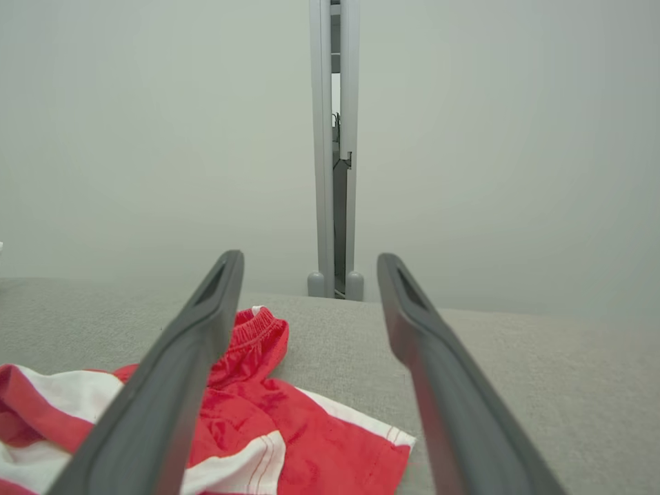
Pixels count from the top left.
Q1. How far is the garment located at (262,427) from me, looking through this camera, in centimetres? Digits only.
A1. 20.3

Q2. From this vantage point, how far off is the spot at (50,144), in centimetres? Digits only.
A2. 73.7

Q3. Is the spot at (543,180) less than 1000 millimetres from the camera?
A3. Yes

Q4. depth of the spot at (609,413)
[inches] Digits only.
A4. 9.4

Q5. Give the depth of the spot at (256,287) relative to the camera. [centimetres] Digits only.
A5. 77.5

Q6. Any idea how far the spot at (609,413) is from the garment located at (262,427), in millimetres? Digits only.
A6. 252

